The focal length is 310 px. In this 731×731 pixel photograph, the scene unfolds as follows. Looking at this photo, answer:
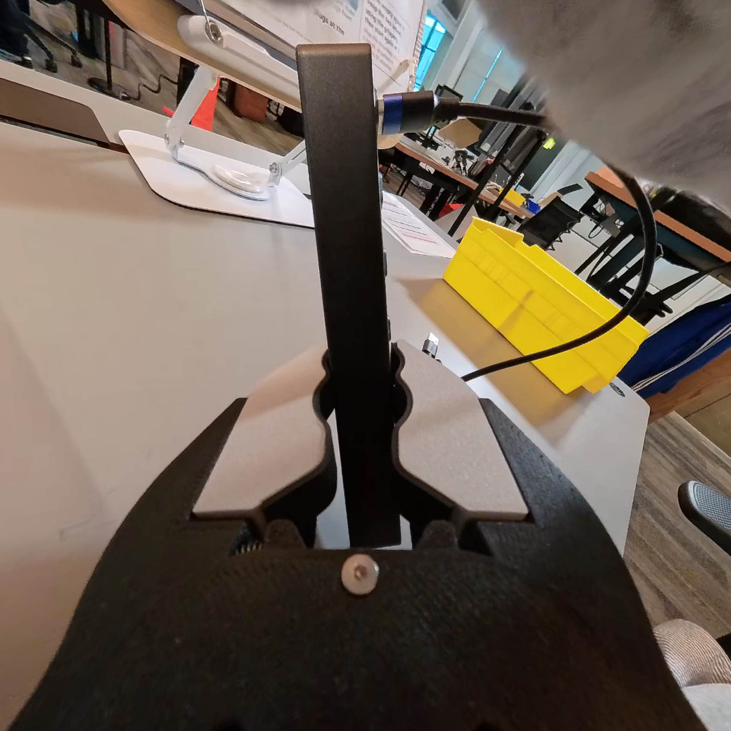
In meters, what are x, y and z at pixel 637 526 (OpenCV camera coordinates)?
(1.412, 0.838, 1.594)

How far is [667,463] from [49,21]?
600.0 centimetres

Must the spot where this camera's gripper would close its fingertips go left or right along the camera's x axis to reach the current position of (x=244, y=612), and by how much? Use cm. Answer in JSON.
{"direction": "left", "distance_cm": 1.7}

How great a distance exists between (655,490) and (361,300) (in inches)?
107.82

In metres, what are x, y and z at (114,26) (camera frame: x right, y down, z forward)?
(-2.088, -2.820, 2.551)

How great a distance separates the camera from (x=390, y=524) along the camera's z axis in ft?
0.387

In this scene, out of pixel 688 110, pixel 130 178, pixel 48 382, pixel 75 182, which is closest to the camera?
pixel 688 110

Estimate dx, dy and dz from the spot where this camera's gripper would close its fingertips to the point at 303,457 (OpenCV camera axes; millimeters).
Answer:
(-14, 31, -70)

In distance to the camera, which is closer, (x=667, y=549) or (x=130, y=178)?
(x=130, y=178)

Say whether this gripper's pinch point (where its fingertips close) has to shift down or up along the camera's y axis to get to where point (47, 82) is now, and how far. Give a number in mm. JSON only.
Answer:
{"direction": "up", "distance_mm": 324}

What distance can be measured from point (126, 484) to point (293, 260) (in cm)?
26.8

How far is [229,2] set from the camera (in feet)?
0.739

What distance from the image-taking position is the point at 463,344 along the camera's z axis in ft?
1.283

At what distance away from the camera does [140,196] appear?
0.953ft

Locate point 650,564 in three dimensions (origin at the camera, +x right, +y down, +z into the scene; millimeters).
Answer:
(1336, 930, 1436)

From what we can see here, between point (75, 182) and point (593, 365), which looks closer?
point (75, 182)

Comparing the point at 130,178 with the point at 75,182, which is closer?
the point at 75,182

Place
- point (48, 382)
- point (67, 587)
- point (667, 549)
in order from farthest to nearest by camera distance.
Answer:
point (667, 549) → point (48, 382) → point (67, 587)

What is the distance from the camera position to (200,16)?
21.5 centimetres

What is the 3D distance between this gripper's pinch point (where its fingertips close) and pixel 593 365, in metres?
0.381

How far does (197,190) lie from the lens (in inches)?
13.49

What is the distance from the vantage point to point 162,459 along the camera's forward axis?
15.0 centimetres

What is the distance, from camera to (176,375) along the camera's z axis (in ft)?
0.601

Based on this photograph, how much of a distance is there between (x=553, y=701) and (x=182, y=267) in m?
0.299

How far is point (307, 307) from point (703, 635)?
0.472 meters

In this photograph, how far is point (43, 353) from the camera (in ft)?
0.516

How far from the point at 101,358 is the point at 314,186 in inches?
6.32
